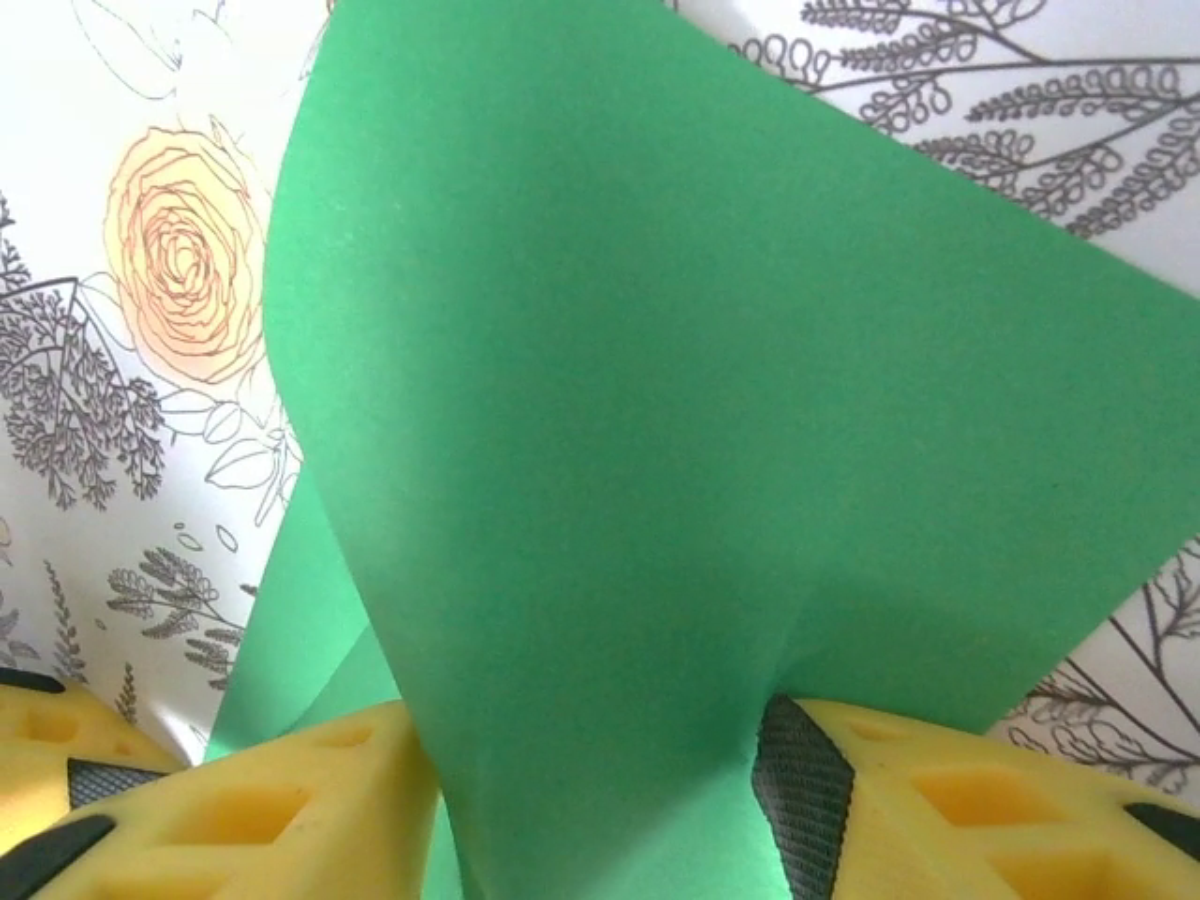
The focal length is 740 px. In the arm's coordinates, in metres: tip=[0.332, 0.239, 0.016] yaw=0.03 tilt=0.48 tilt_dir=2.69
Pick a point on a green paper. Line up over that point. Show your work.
Green paper: pixel (698, 404)
Spot straight below the gripper: (615, 727)
Offset right in the picture ≈ 0.009 m
Offset up in the picture ≈ 0.042 m
Picture right, in the arm's axes = (cos(yaw), sin(yaw)) = (cos(0.03), sin(0.03)) = (1.000, 0.030)
Picture up, in the arm's axes = (-sin(yaw), cos(yaw)) = (-0.030, 1.000)
Move = offset right * picture right + offset up * picture up = 0.009 * (1.000, 0.030) + 0.042 * (-0.030, 1.000) = (0.008, 0.042) m
Target = tip + move = (0.332, 0.239) + (0.008, 0.042) = (0.340, 0.281) m
Distance to move = sqrt(0.008^2 + 0.042^2) = 0.043 m
Lined up before moving (within 0.02 m)? 0.043 >= 0.02, so no
